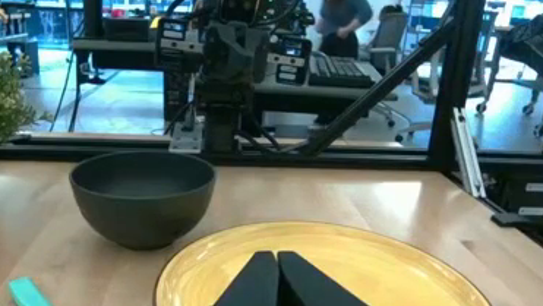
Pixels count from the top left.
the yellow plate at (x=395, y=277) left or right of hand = right
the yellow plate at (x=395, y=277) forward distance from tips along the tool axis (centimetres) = 29.0
